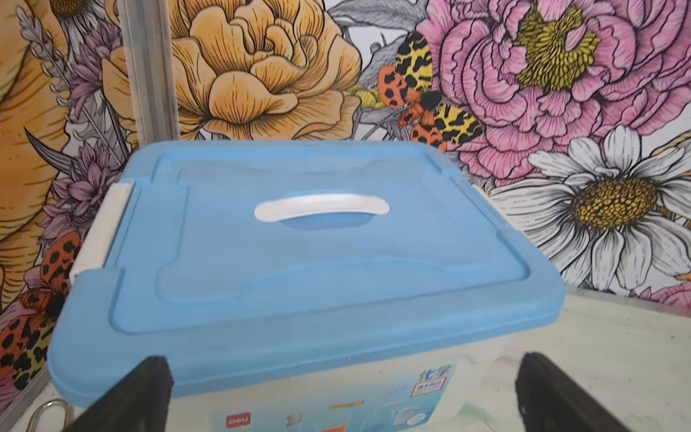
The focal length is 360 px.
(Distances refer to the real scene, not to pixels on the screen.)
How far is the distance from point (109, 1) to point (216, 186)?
0.833 feet

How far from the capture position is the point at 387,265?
0.26 m

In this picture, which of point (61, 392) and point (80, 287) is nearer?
point (61, 392)

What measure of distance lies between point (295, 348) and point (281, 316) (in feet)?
0.07

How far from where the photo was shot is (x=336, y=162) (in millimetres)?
362

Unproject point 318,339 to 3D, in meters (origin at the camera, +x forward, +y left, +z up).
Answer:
(0.204, 0.015, -0.061)

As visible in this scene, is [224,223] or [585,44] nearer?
[224,223]

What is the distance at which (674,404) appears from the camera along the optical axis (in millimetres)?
421

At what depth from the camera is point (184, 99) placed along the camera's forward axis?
0.48 meters

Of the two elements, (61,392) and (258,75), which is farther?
(258,75)

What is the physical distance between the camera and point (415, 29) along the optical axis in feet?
1.33

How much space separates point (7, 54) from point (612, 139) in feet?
2.10

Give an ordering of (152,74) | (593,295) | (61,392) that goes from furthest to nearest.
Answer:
(593,295) → (152,74) → (61,392)

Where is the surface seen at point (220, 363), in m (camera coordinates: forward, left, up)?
(0.188, 0.062, -0.068)

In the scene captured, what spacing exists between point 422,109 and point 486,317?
29.4cm

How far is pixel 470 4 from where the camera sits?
0.38 m

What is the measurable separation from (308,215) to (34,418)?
0.28 metres

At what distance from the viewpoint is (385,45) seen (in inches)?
16.47

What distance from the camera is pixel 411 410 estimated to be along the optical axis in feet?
1.04

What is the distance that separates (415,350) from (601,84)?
0.40 metres

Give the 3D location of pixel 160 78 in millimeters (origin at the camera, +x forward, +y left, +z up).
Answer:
(455, 242, 169)

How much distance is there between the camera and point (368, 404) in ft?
0.94

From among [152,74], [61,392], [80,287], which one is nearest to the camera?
[61,392]
